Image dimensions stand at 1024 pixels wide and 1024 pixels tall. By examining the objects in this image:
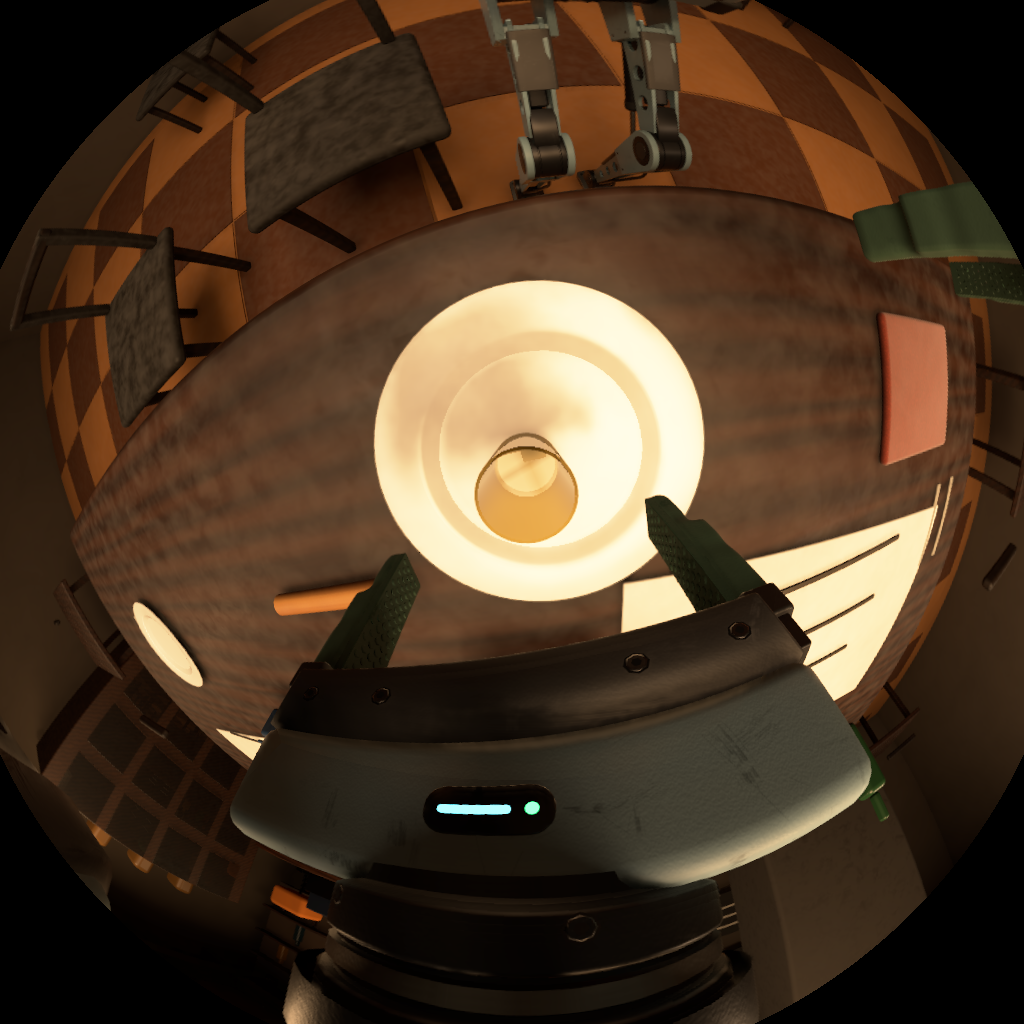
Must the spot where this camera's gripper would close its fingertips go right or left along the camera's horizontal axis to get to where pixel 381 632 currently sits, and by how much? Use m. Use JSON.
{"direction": "left", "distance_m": 0.055}

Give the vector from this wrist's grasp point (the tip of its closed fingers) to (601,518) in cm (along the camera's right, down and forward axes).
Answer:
(6.7, -1.0, 12.3)

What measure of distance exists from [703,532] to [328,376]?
28.2 centimetres

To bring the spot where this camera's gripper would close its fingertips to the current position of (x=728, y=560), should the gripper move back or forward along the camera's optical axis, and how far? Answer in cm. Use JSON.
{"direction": "back", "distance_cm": 6.6}

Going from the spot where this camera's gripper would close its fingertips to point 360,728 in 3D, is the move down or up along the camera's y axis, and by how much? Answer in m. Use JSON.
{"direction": "down", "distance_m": 0.026}

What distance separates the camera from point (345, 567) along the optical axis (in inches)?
12.31

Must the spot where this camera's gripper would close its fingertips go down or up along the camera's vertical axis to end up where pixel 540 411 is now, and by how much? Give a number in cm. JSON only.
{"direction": "up", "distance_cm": 8.9}

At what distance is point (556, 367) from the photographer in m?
0.229

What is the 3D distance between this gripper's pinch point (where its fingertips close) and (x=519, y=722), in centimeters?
10.5

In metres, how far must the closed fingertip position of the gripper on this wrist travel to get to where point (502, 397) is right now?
0.133

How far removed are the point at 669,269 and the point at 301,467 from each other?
35.4 cm

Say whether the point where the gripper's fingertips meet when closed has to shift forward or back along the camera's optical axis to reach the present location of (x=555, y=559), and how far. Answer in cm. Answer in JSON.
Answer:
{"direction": "forward", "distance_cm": 13.3}

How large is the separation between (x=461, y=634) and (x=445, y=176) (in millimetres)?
980

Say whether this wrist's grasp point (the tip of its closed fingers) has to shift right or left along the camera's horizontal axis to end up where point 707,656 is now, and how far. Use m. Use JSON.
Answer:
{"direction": "right", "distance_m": 0.028}

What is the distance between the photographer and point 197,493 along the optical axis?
0.288 m

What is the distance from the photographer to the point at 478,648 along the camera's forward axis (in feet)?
1.139

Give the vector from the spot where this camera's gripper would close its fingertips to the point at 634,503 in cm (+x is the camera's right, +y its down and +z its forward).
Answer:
(9.3, -2.2, 11.2)

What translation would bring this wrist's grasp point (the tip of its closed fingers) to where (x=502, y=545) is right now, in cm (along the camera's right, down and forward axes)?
(-1.4, 1.3, 13.4)

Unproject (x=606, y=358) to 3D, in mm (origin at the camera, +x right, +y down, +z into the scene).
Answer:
(67, -109, 219)

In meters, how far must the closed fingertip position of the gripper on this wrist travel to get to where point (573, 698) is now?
0.103
